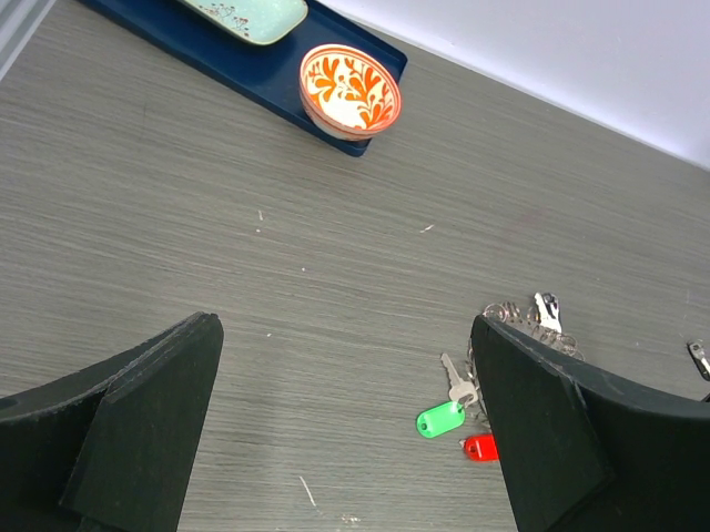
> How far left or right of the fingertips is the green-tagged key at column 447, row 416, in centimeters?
right by 8.6 cm
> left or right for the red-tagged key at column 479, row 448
right
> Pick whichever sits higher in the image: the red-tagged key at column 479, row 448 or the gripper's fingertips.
the gripper's fingertips
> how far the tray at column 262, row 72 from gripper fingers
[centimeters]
43.4 cm
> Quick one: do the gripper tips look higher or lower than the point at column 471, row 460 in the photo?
higher
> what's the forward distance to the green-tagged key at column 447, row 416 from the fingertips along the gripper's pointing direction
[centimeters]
6.5 cm
